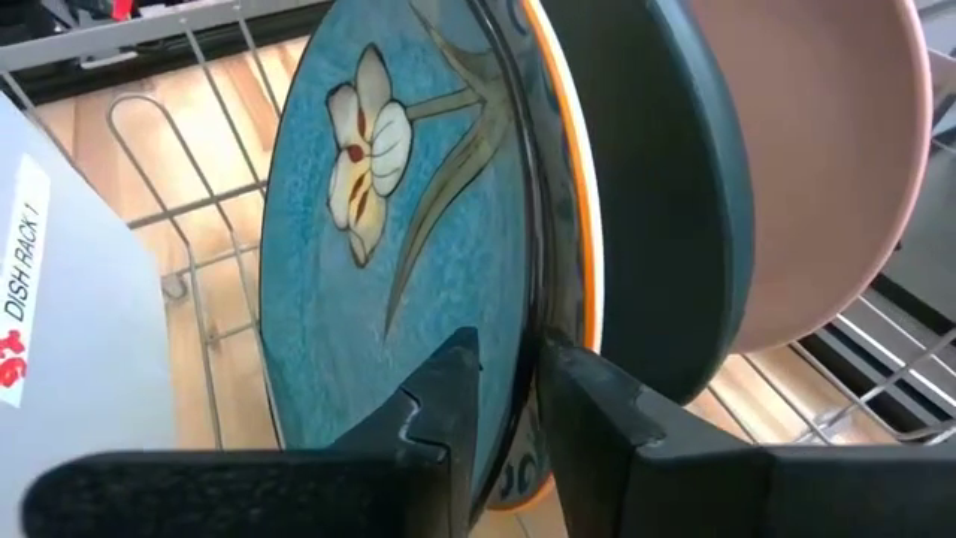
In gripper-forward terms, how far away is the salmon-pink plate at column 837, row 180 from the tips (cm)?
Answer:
The forward distance from the fingertips along the tool axis to the salmon-pink plate at column 837, row 180 is 5.9 centimetres.
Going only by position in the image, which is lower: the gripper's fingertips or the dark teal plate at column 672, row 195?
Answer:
In the image, the gripper's fingertips appear lower than the dark teal plate at column 672, row 195.
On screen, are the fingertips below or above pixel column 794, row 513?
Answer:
In the photo, the fingertips are above pixel column 794, row 513.
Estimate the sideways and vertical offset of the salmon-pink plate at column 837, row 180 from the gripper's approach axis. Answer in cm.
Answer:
Aligning the claw with the salmon-pink plate at column 837, row 180 in the gripper frame takes 10.5 centimetres to the right and 2.7 centimetres up.
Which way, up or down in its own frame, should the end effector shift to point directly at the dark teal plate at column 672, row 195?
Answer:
In the gripper frame, pointing straight at the dark teal plate at column 672, row 195 requires the gripper to move up.
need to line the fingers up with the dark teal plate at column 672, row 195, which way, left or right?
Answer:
The side of the gripper that the dark teal plate at column 672, row 195 is on is the right.
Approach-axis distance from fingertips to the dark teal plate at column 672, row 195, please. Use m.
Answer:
The axial distance from the jaws to the dark teal plate at column 672, row 195 is 0.015 metres.
